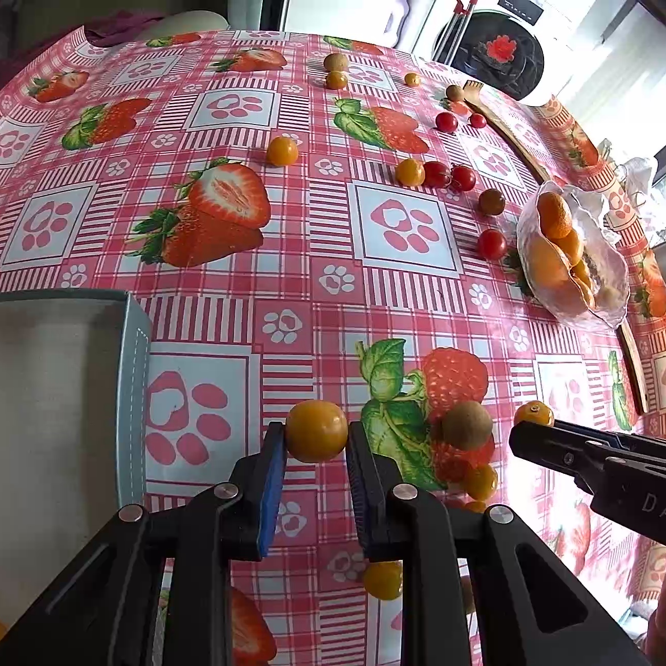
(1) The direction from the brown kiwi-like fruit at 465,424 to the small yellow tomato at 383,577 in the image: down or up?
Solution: down
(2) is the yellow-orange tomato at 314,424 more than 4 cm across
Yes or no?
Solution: no
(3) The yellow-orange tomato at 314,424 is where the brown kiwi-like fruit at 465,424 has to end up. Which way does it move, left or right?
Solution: left
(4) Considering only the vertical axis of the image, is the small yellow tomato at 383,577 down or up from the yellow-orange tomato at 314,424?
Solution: down
